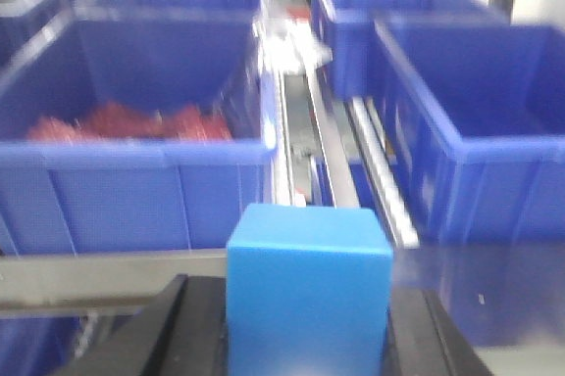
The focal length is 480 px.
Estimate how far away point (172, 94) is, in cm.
93.2
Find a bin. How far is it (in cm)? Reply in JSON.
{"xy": [113, 195], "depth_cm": 53.4}
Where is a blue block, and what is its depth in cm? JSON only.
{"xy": [309, 268], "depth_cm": 9.8}
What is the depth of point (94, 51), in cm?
87.7
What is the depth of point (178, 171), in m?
0.52
